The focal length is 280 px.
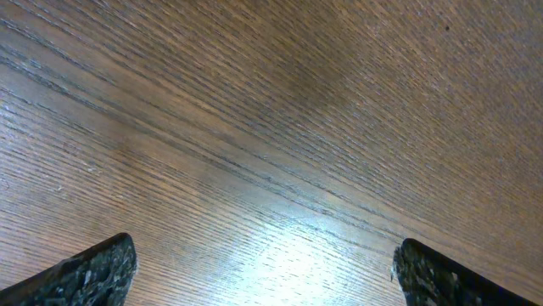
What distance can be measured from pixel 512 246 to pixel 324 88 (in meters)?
0.178

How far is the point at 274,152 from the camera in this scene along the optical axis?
0.123m

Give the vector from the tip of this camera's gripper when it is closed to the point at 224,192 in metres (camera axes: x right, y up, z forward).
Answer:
(-0.021, 0.016, 0.030)

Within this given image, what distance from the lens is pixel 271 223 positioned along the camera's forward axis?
0.447 feet

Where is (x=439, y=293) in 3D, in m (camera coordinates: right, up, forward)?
(0.046, -0.039, 0.076)

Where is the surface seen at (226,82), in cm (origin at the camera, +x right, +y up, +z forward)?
(-1.8, 2.8, 10.8)

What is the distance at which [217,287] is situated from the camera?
14.4cm

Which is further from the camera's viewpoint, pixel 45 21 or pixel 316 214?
pixel 316 214

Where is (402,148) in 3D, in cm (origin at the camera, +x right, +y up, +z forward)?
(6.4, 0.3, 13.6)

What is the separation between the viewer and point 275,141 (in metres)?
0.121

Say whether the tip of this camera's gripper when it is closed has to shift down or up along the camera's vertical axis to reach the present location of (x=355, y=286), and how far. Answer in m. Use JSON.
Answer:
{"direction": "down", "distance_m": 0.047}

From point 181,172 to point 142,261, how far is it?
0.164 ft

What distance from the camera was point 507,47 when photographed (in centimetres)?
12.7

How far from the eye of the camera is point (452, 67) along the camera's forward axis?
0.125m

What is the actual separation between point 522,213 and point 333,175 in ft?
0.450

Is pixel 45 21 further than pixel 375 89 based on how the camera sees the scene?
No

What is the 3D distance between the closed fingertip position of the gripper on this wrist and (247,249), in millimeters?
48

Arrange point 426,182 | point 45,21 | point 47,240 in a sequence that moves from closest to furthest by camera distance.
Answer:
1. point 45,21
2. point 47,240
3. point 426,182

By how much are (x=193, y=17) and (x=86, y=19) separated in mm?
35

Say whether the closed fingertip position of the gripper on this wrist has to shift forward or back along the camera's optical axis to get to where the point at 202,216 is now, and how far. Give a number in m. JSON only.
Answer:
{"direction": "forward", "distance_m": 0.032}

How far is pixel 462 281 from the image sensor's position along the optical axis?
6.7cm

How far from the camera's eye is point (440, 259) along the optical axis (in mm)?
76

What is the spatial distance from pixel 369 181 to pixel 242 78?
0.081 m

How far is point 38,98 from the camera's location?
97 millimetres

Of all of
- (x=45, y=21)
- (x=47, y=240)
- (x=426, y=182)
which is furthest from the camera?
(x=426, y=182)

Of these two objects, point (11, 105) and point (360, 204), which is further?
point (360, 204)

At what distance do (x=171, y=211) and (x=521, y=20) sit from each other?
179 mm
